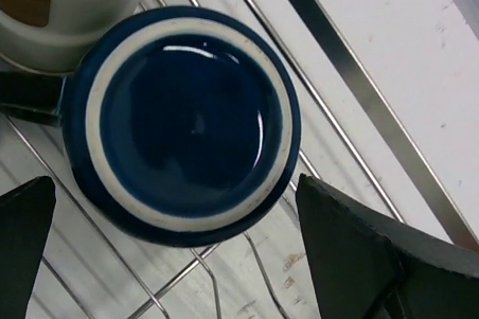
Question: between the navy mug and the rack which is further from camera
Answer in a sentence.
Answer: For the navy mug versus the rack, the deeper object is the rack.

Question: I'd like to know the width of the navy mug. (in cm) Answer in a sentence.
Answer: In reality, the navy mug is 8.0 centimeters wide.

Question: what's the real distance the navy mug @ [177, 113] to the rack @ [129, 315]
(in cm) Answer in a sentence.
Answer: Measured point to point, the navy mug @ [177, 113] and the rack @ [129, 315] are 15.1 centimeters apart.

